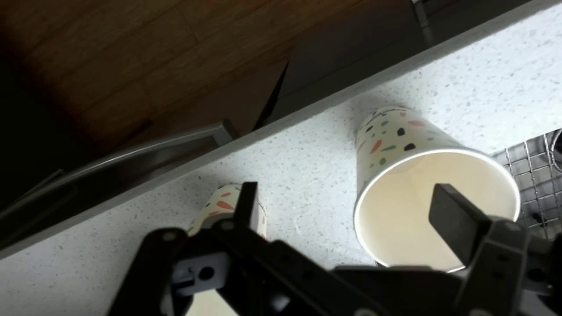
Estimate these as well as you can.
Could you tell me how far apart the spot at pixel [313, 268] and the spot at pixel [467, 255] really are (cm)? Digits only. 8.0
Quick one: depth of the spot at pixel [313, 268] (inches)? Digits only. 3.4
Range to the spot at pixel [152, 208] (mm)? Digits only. 334
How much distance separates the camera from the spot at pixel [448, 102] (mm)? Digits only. 261
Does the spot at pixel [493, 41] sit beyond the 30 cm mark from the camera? No.
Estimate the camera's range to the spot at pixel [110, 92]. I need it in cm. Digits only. 126.0
